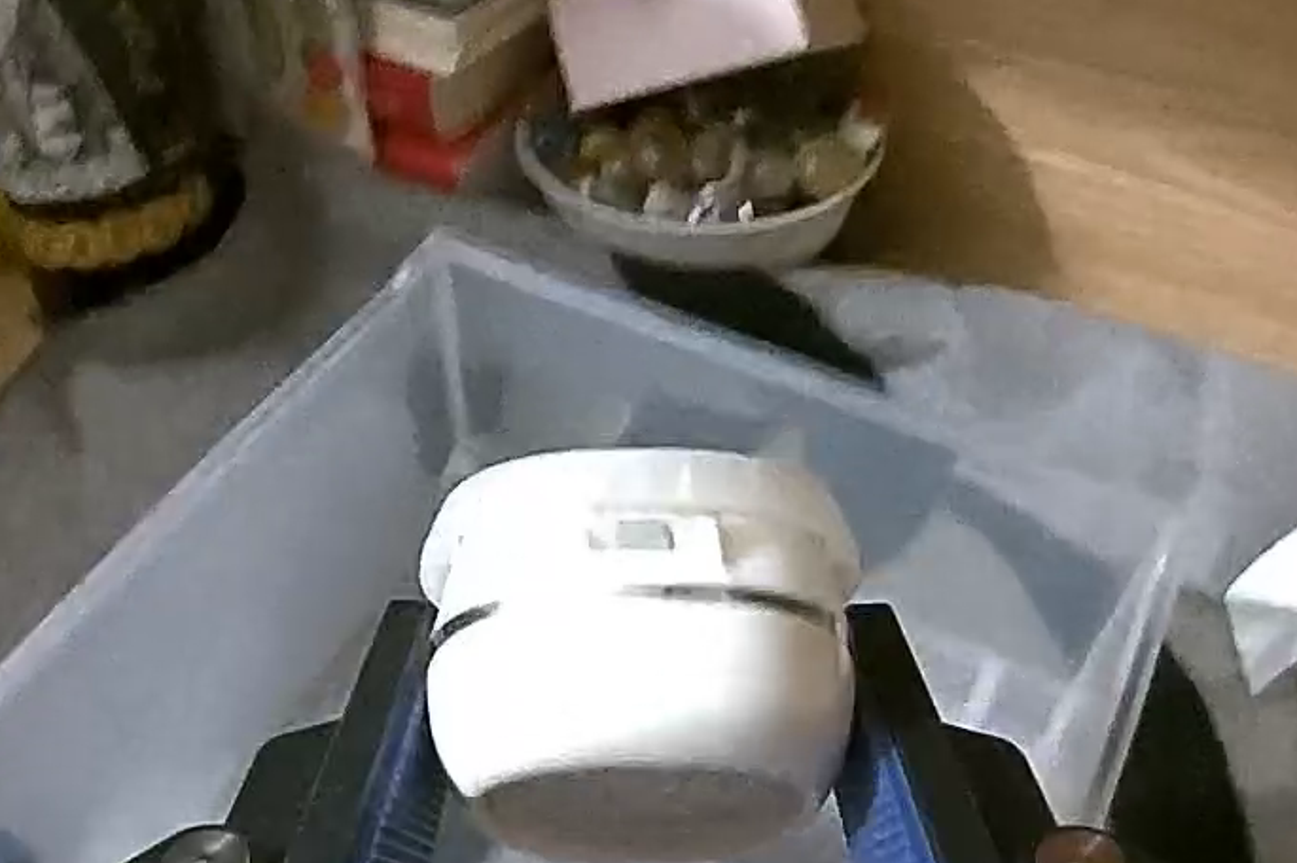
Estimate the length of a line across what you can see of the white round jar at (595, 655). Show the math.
Physical span ≈ 3.6 cm
Opposite edges: (432, 655), (851, 655)
Apparent span = 851 - 432 = 419 px
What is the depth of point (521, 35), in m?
0.326
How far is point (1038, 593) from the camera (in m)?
0.214
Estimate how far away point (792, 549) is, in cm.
10.0
